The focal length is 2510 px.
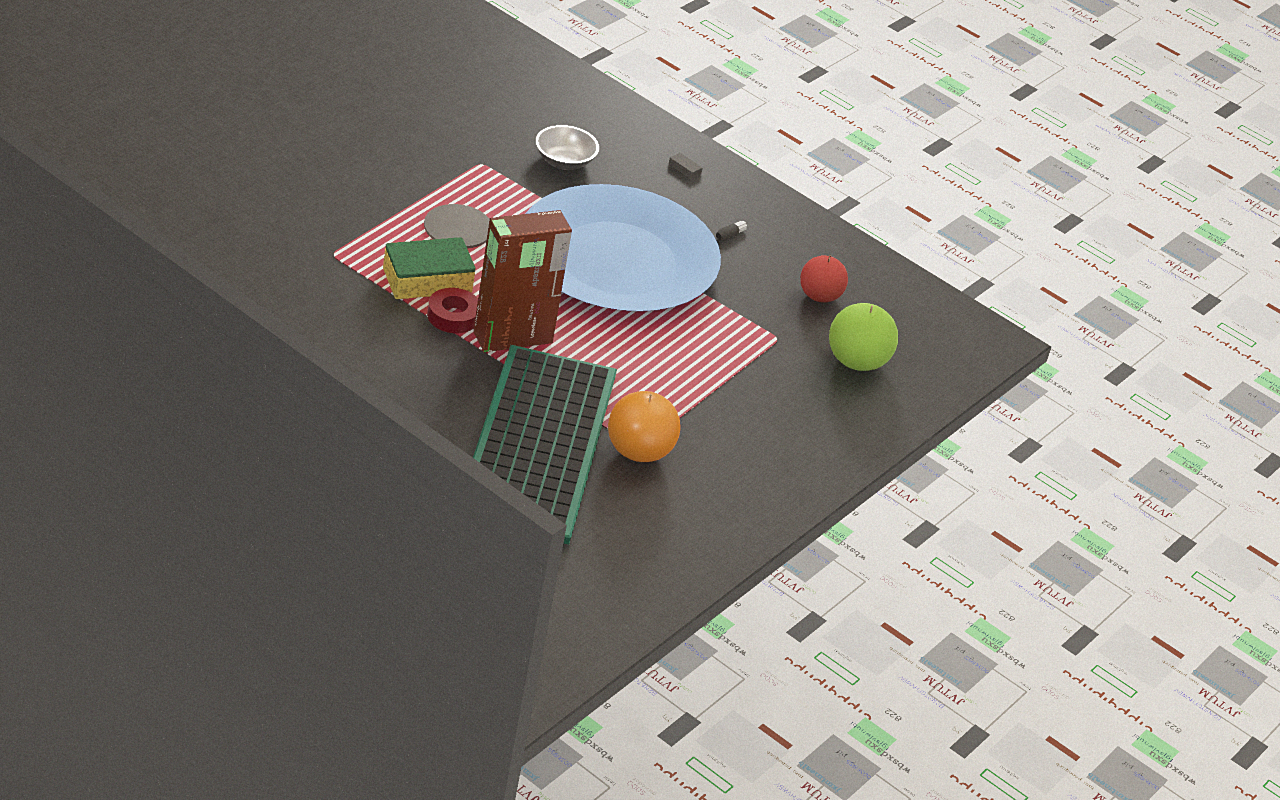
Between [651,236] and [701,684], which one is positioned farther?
[701,684]

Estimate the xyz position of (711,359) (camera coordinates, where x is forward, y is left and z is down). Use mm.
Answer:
(3041, -87, -49)

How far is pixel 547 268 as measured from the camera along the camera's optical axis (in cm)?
293.2

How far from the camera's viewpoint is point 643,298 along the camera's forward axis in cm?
309.7

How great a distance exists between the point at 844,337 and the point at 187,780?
0.94m

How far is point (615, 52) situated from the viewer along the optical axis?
197.87 inches

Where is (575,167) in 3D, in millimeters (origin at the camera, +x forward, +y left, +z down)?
(3272, 84, -303)

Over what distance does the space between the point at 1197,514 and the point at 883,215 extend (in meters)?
0.89

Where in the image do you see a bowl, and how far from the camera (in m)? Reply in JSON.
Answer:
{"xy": [566, 147], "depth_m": 3.322}

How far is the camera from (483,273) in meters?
2.95

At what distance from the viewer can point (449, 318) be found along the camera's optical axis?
299.3cm

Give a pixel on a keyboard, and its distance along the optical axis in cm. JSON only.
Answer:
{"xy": [546, 428], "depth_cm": 287.5}

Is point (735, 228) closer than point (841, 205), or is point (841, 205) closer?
point (735, 228)

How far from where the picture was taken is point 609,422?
9.381 ft

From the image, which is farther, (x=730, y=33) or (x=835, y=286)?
(x=730, y=33)

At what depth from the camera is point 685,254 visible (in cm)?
317.8

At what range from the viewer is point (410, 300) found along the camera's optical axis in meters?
3.04

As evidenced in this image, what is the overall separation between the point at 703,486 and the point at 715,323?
0.30 m

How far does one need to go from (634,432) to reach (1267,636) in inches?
63.23
